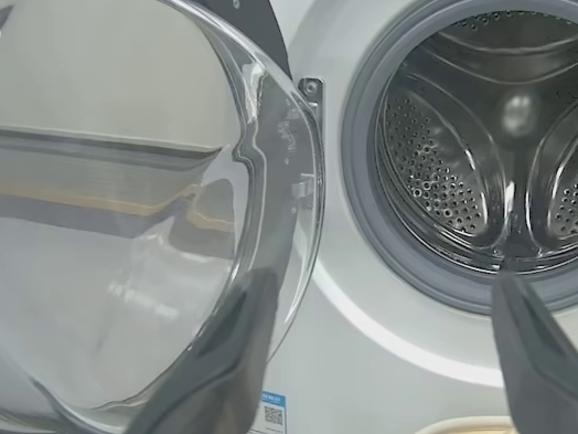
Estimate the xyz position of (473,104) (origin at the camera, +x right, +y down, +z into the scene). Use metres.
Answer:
(0.316, -0.194, 0.904)

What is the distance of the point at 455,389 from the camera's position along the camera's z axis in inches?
24.67

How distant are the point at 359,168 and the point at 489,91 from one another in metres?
0.395

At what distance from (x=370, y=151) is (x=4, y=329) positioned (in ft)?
1.309

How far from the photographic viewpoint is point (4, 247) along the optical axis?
337 mm

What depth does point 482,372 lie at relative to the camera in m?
0.617

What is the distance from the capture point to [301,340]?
703mm

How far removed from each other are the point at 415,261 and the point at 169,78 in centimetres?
35.1

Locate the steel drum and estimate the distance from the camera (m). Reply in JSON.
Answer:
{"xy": [521, 141], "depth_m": 0.871}

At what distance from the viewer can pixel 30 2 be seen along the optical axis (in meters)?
0.339

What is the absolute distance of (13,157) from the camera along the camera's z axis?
0.339m

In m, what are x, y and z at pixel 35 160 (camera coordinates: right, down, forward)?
(-0.142, -0.031, 0.347)

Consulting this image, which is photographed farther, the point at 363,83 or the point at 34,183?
the point at 363,83

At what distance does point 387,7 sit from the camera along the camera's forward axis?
557 millimetres

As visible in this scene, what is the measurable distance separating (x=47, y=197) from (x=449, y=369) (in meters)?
0.477

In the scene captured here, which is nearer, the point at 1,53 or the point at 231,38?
the point at 1,53

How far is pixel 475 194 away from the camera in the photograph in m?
0.943
